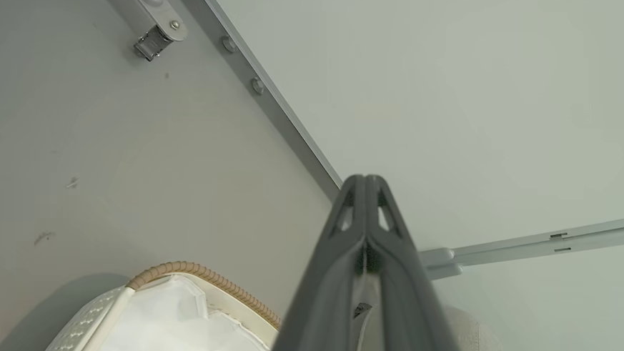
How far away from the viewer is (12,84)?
47.8 centimetres

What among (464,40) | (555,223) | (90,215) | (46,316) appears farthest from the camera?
(555,223)

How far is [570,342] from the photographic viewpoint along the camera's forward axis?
94.6 cm

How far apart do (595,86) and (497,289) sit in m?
0.62

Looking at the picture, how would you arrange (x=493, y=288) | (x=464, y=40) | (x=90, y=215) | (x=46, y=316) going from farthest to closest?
(x=493, y=288) > (x=464, y=40) > (x=90, y=215) > (x=46, y=316)

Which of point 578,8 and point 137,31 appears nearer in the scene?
point 578,8

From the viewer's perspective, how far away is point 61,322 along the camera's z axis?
0.44 meters

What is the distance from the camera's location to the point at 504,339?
104.3 centimetres

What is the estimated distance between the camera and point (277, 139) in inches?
34.20

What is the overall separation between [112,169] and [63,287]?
0.578 ft

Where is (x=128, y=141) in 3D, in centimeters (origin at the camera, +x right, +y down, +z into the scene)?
(-28.3, -5.2, 57.7)

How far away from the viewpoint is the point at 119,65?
608mm

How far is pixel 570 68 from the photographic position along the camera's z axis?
539 mm

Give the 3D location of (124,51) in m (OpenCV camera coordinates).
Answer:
(-0.310, -0.207, 0.622)

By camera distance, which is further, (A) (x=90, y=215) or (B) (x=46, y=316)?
(A) (x=90, y=215)

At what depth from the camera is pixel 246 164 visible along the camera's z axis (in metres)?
0.76

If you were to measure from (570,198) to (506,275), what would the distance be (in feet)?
0.99

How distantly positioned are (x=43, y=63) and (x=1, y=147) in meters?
0.14

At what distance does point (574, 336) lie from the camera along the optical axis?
3.043 ft

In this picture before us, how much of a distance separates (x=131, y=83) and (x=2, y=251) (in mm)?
313

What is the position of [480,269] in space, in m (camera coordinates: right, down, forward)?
(0.464, 0.260, 0.900)

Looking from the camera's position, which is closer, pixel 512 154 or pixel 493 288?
pixel 512 154

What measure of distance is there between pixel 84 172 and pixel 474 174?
70.5cm
